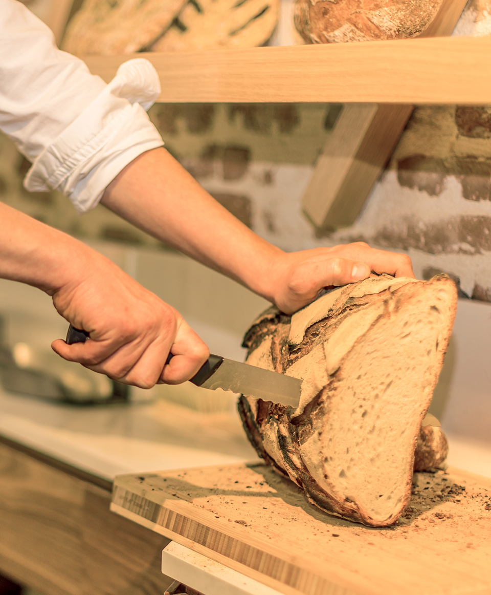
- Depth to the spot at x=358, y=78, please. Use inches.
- roughly 34.3 inches
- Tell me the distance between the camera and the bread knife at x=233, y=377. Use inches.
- roughly 33.6 inches
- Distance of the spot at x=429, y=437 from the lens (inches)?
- roughly 38.0 inches
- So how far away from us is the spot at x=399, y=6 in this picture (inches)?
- roughly 35.4 inches
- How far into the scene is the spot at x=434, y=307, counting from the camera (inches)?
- roughly 31.8 inches
